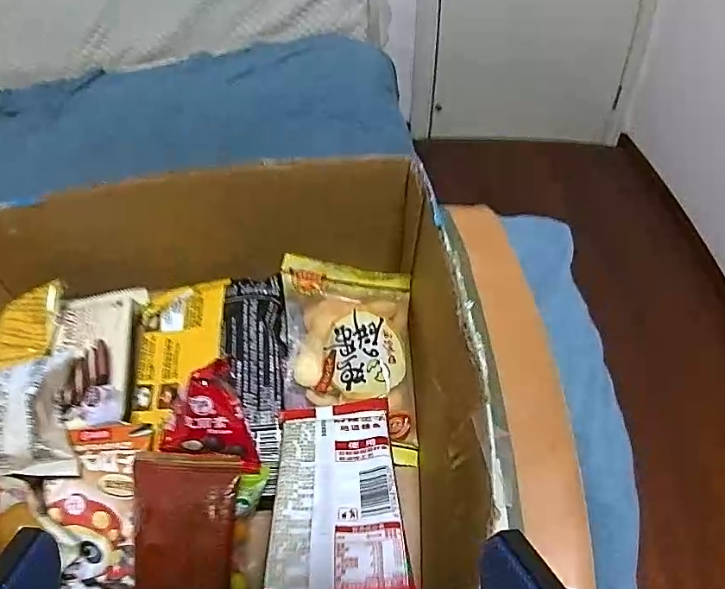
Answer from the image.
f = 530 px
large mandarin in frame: no
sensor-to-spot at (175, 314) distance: 35.3 cm
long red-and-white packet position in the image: (336, 515)
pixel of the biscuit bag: (349, 342)
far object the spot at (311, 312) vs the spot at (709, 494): the spot at (709, 494)
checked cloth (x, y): not visible
